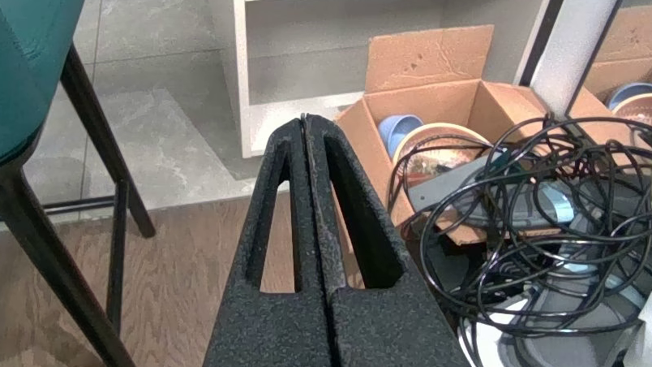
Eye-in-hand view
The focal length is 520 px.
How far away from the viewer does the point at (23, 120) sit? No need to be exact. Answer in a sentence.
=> The depth of the point at (23, 120) is 41 centimeters.
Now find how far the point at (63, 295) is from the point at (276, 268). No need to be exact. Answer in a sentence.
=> The segment joining the point at (276, 268) and the point at (63, 295) has a length of 48 centimeters.
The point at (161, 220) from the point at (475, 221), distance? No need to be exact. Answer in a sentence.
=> The 3D distance between the point at (161, 220) and the point at (475, 221) comes to 65 centimeters.
